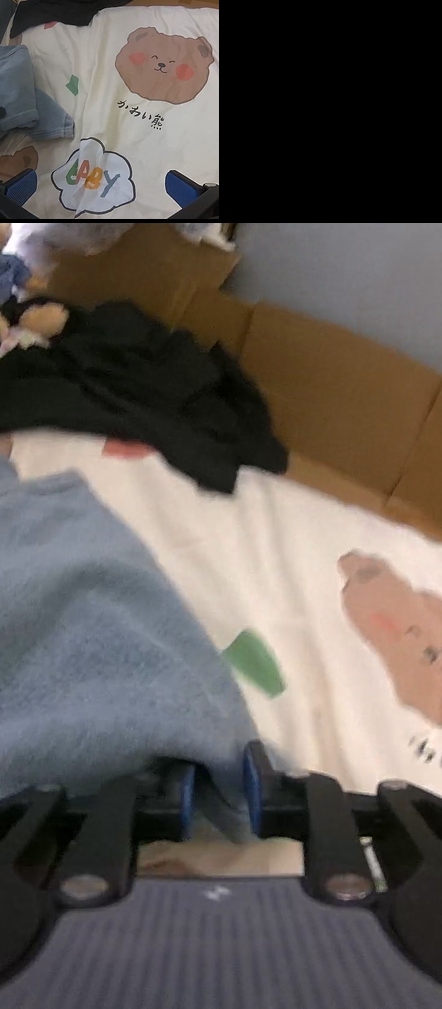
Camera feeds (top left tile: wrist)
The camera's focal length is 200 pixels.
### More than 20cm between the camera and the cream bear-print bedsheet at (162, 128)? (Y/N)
Y.

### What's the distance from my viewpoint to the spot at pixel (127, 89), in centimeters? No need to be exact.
Around 41cm.

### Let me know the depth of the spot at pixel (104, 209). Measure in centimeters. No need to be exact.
Looks like 29cm.

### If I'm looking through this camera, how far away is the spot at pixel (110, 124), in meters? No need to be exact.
Approximately 0.38m.

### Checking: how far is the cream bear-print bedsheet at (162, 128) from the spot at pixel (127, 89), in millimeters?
About 110mm apart.

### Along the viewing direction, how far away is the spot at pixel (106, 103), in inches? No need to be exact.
About 16in.

